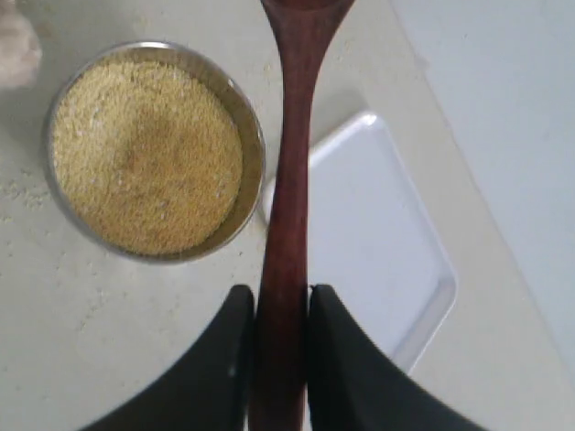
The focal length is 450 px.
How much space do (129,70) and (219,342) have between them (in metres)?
0.243

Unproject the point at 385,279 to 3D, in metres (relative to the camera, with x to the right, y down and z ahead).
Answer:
(0.104, 0.069, 0.488)

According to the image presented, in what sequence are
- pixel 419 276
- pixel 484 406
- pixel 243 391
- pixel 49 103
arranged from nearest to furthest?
pixel 243 391
pixel 49 103
pixel 419 276
pixel 484 406

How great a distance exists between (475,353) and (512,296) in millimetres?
123

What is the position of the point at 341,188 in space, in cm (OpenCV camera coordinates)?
(5.5, -2.7, 45.7)

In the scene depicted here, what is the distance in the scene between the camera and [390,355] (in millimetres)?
487

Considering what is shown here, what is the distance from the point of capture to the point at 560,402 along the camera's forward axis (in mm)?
730

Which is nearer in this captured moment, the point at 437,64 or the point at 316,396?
the point at 316,396

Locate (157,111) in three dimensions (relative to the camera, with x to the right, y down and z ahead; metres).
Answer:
(-0.087, -0.070, 0.300)

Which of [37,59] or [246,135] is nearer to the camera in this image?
[37,59]

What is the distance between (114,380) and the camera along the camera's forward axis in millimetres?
311

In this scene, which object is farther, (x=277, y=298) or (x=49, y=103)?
(x=49, y=103)

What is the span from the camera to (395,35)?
531 millimetres

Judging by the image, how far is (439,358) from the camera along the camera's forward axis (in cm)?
54.0

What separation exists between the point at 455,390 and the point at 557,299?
0.235 meters

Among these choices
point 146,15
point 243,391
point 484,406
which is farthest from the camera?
point 484,406

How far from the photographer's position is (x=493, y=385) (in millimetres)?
608

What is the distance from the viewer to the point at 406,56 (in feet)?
1.778

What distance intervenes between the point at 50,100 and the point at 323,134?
245 mm

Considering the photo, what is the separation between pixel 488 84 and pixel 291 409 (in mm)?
520

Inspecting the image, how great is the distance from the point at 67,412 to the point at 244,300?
250 mm

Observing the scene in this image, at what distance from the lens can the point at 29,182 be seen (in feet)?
0.931

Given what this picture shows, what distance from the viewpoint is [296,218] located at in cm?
11.0
